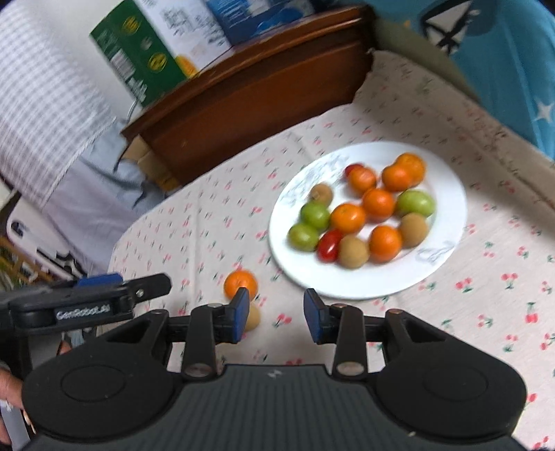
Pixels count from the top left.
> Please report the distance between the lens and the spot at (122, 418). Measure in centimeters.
3.5 centimeters
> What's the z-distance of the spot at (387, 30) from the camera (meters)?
0.256 meters
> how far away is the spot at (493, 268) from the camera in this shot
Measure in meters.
0.151 meters
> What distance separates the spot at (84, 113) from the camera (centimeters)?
50.0 centimeters
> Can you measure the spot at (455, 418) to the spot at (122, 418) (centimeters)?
6.8 centimeters
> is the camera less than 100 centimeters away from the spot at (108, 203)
Yes
